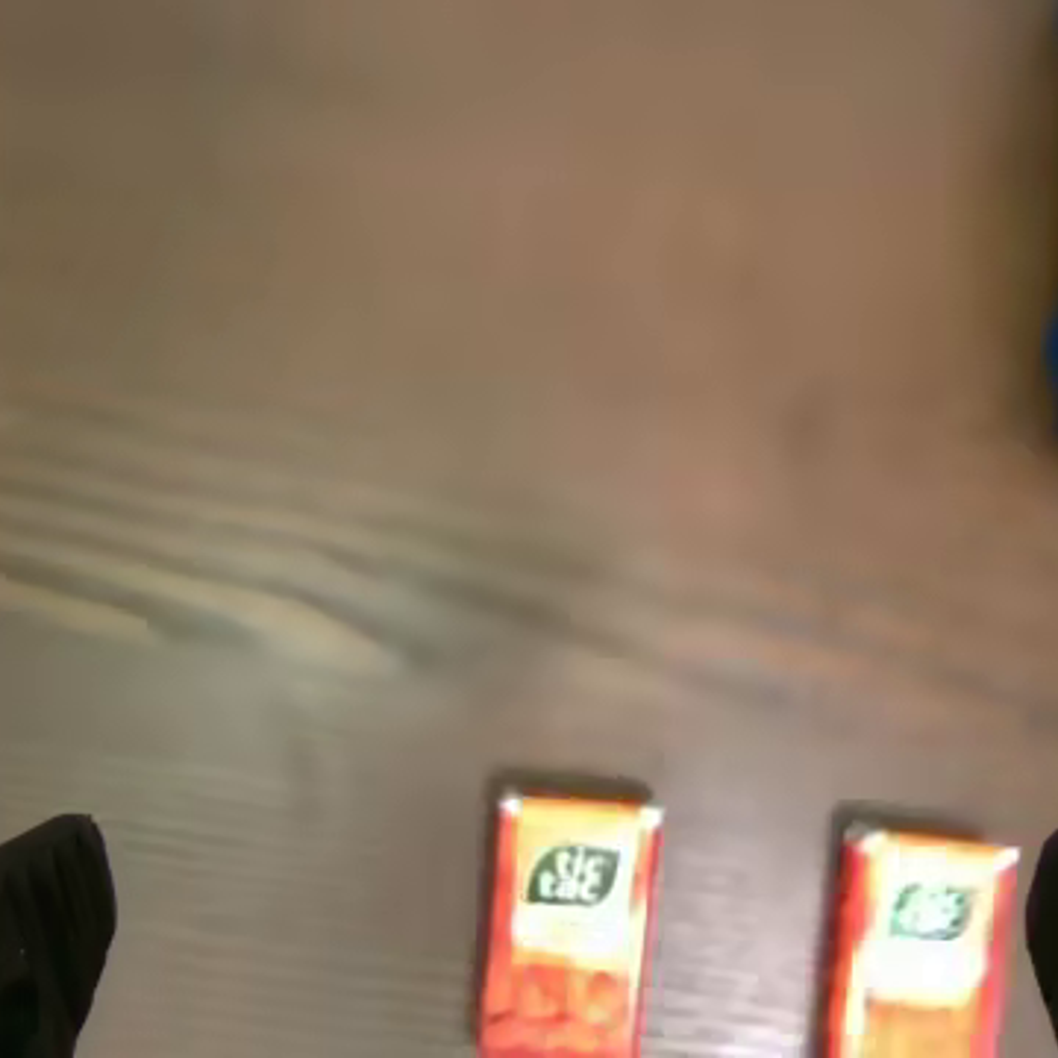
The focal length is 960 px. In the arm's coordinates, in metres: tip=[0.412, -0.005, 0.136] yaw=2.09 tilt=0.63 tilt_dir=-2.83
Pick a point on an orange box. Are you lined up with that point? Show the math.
Orange box: at (574, 847)
Spot straight below the gripper: (500, 757)
Offset right in the image ≈ 0.018 m
Offset up in the image ≈ -0.019 m
Image right, in the arm's axes = (cos(yaw), sin(yaw)) = (cos(2.09), sin(2.09)) = (-0.496, 0.868)
Image up, in the arm's axes = (-sin(yaw), cos(yaw)) = (-0.868, -0.496)
Move = offset right × image right + offset up × image up = 0.018 × (-0.496, 0.868) + (-0.019) × (-0.868, -0.496) = (0.008, 0.025) m
Target = tip + move = (0.412, -0.005) + (0.008, 0.025) = (0.420, 0.020) m
Length of the move = √(0.008² + 0.025²) = 0.026 m
Lined up (within 0.02 m)? 0.026 ≥ 0.02, so no
